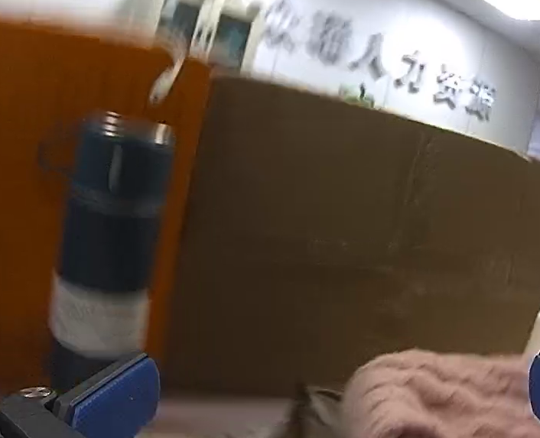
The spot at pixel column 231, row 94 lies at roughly 455 millimetres from the camera.
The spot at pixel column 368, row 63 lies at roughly 4609 millimetres from the camera.
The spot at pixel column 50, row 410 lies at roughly 96 millimetres from the camera.
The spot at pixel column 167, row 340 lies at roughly 470 millimetres from the camera.
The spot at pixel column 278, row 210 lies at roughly 484 millimetres from the camera.
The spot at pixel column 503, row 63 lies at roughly 5297 millimetres from the camera.
